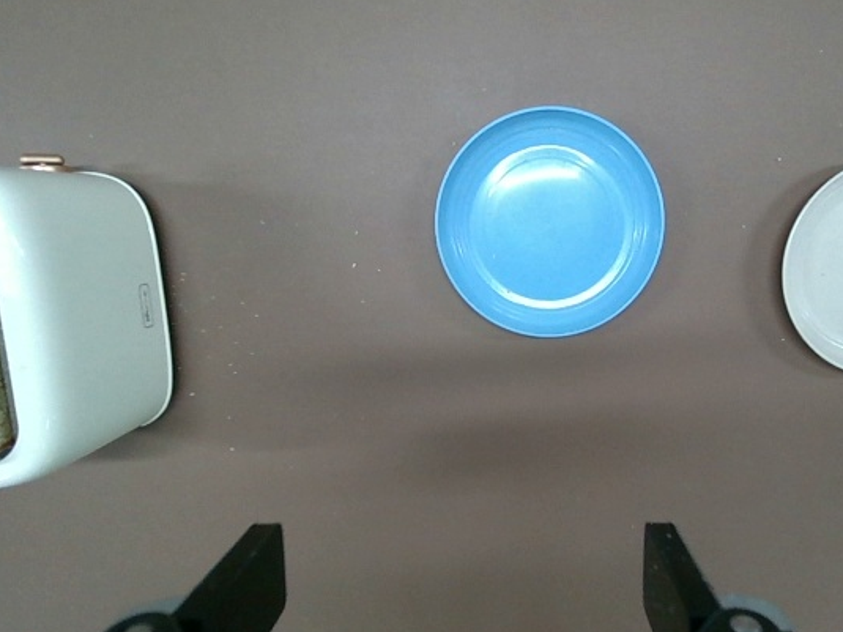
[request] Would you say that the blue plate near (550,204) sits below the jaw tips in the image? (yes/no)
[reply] No
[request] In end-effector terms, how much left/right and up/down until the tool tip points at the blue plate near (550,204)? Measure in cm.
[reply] right 5.0, up 11.7
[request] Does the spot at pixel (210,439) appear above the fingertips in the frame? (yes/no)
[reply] Yes
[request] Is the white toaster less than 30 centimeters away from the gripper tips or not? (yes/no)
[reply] No
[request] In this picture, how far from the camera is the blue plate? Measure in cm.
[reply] 54.2
